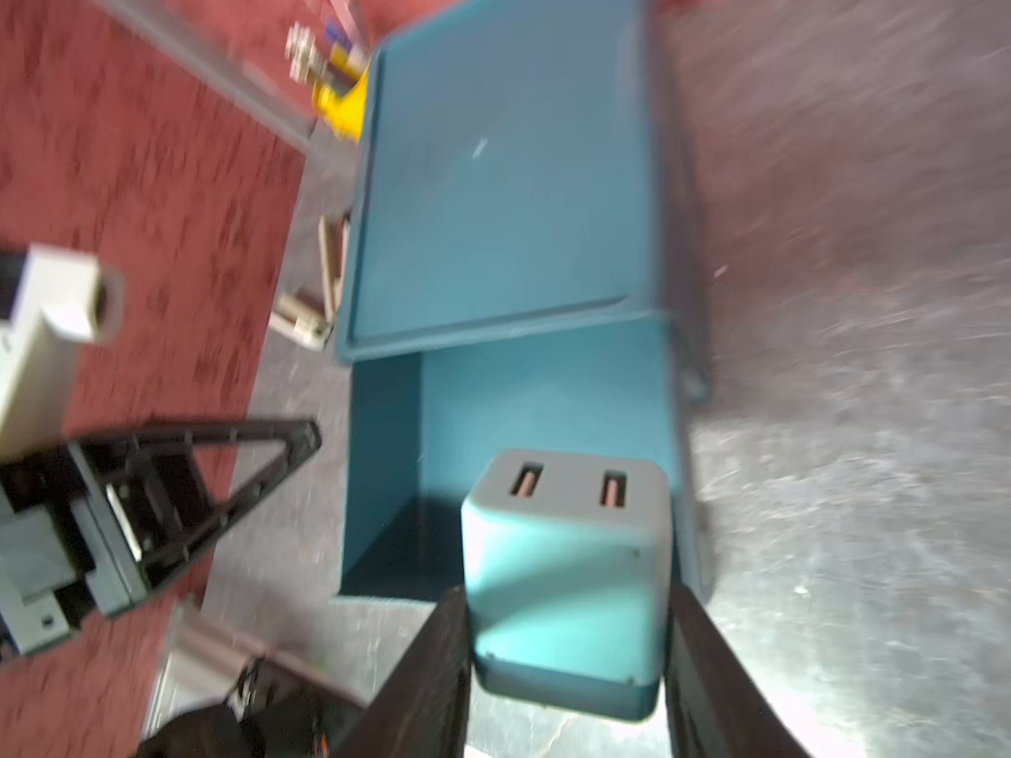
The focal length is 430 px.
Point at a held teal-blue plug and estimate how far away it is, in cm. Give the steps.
Location: (568, 563)
Opposite edges: (464, 577), (670, 592)
Span in pixels = sqrt((670 - 464)^2 + (592 - 577)^2) = 207 px
Actual span: about 3.9 cm
Distance = focal length * actual span / span in pixels = 430 * 3.9 / 207 = 8.1 cm
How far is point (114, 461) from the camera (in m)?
0.164
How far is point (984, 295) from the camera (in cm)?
30.4
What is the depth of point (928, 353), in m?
0.311
